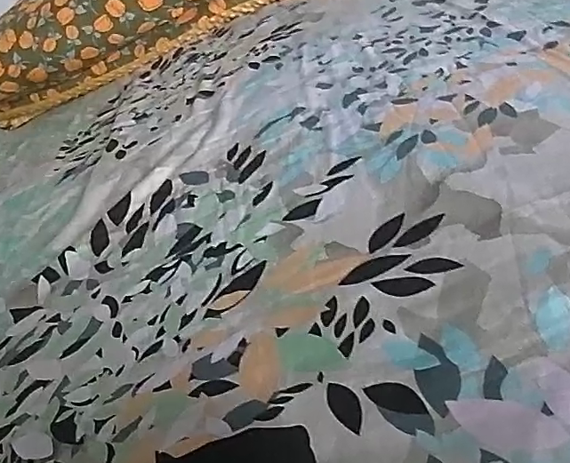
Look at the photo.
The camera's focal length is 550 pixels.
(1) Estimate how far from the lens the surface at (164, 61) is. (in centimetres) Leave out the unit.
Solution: 108.9
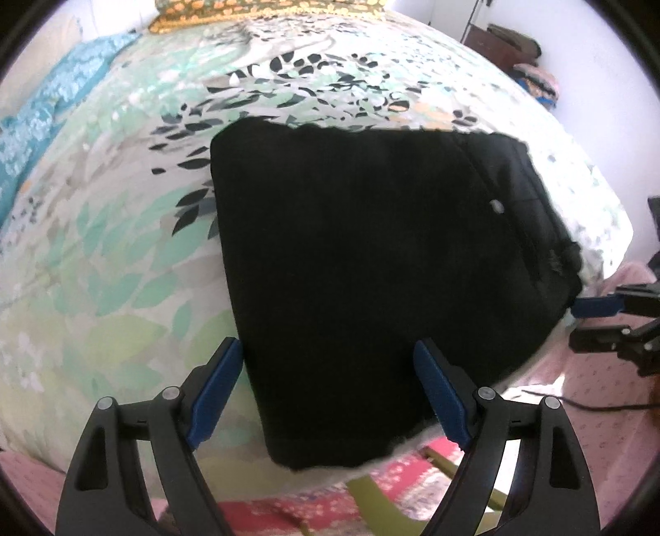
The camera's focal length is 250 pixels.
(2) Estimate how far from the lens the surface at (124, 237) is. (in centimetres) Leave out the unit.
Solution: 18.2
